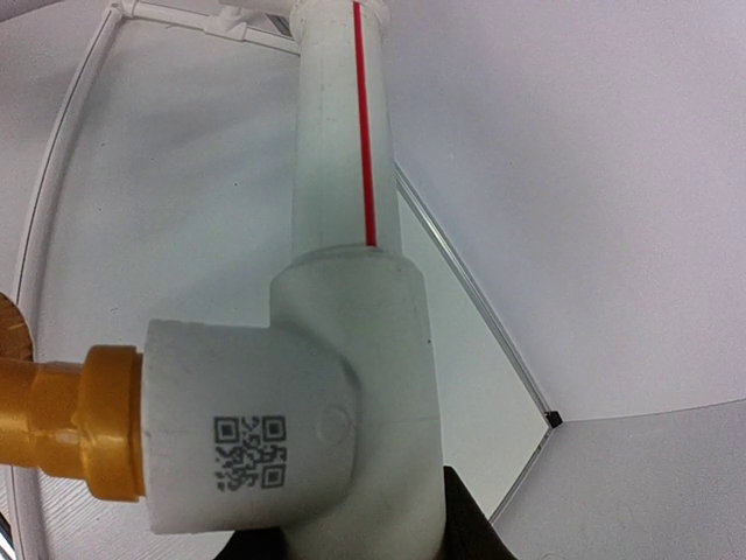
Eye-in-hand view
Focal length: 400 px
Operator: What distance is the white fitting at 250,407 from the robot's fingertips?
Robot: Around 2.2 inches, I'd say.
